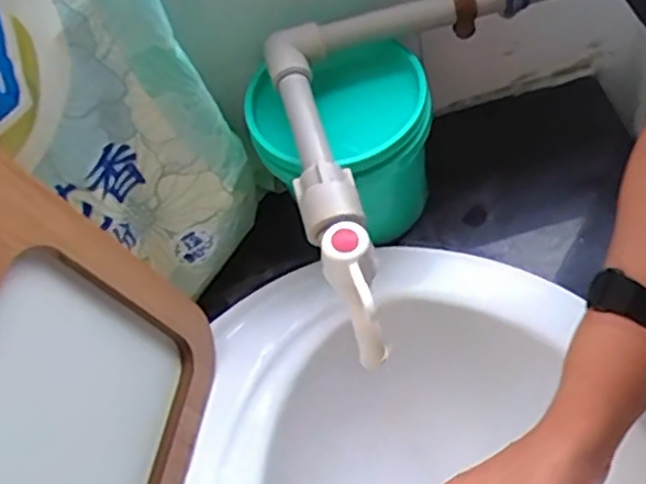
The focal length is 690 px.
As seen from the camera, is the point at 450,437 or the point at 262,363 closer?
the point at 262,363

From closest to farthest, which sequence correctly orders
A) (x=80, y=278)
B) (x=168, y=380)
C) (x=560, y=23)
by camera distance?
(x=80, y=278) → (x=168, y=380) → (x=560, y=23)

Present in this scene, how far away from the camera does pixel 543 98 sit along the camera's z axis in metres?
0.628

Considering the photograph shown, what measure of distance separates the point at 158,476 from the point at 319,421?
12.0 cm

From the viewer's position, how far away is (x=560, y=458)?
1.176ft

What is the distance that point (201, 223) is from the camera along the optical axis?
524 millimetres

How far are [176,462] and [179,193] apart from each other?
0.185 meters

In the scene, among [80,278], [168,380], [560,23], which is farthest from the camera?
[560,23]

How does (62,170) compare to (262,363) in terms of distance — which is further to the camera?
(262,363)

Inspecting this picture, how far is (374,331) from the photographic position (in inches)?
16.04

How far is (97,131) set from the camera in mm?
457

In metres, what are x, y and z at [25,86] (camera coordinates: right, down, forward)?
(-0.168, -0.089, 0.439)

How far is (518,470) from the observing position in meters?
0.363

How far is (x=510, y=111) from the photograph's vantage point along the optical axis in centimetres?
62.9

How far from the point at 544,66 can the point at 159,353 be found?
1.333 ft

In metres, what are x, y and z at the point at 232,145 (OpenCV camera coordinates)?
(-0.060, -0.066, 0.500)

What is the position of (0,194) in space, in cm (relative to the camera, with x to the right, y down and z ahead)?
(-15.9, -2.3, 38.2)

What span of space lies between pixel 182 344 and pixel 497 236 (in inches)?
10.02

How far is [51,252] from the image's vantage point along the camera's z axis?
414mm

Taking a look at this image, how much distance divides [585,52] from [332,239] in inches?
14.83

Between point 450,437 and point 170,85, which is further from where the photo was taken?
point 450,437

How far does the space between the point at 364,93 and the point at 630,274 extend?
22.8cm

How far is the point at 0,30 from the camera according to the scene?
1.396 feet
